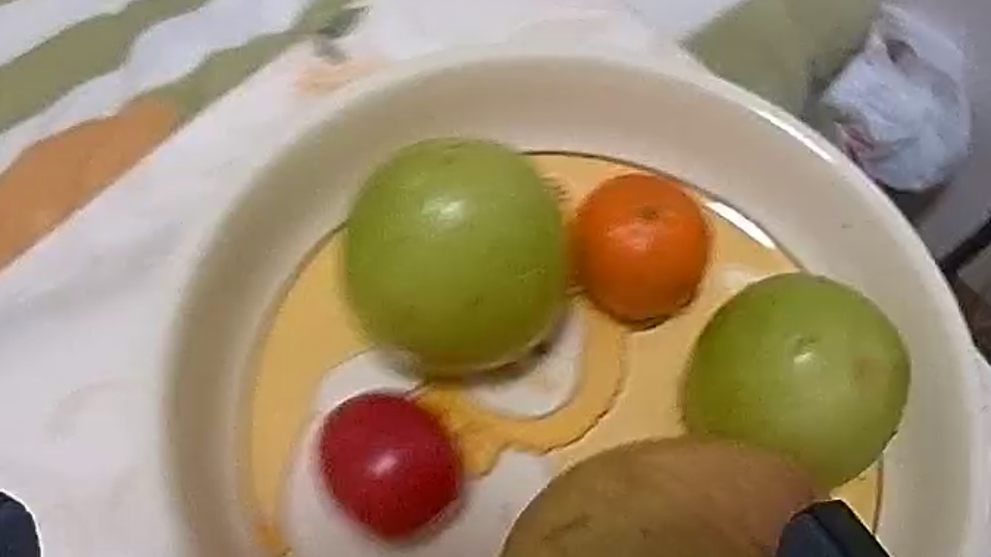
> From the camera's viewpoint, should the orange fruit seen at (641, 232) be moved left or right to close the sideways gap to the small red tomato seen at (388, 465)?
Left
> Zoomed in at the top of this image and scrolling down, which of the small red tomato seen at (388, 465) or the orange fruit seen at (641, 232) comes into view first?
The orange fruit
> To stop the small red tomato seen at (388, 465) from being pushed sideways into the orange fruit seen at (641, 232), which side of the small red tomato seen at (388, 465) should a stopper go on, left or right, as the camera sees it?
Right
